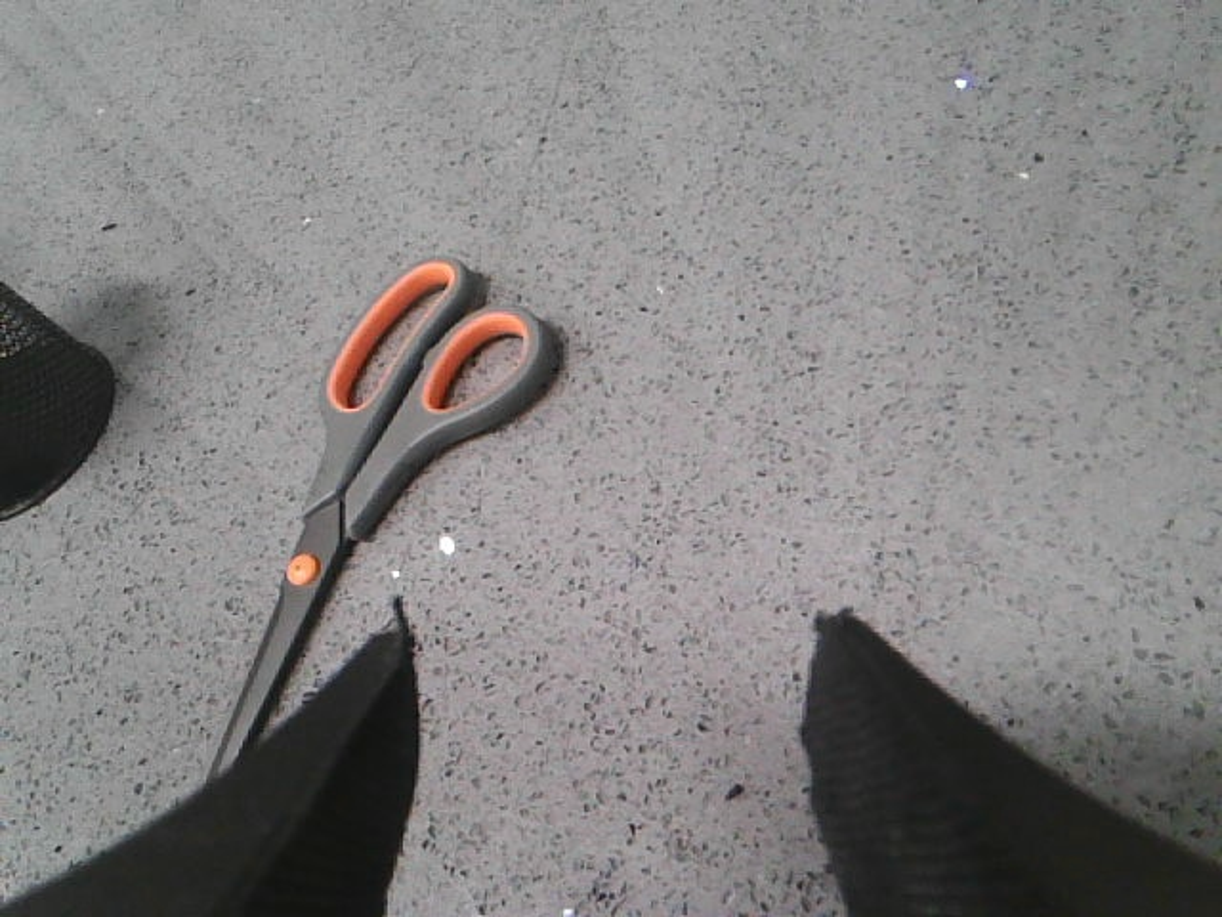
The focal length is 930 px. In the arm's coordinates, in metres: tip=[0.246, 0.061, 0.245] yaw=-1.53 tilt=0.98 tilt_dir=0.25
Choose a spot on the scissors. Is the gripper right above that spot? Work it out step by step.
Scissors: at (384, 438)
Going straight down, the gripper lands at: (793, 863)
Error right in the picture: about -0.113 m
Error up in the picture: about 0.134 m
Picture right, in the arm's axes = (cos(yaw), sin(yaw)) = (cos(-1.53), sin(-1.53)) = (0.041, -0.999)
Picture up, in the arm's axes = (-sin(yaw), cos(yaw)) = (0.999, 0.041)
Move = error right * picture right + error up * picture up = -0.113 * (0.041, -0.999) + 0.134 * (0.999, 0.041) = (0.129, 0.118) m
Goal = tip + move = (0.246, 0.061) + (0.129, 0.118) = (0.375, 0.179) m
Length of the move = sqrt(0.129^2 + 0.118^2) = 0.175 m
Lined up (within 0.02 m)? 0.175 >= 0.02, so no
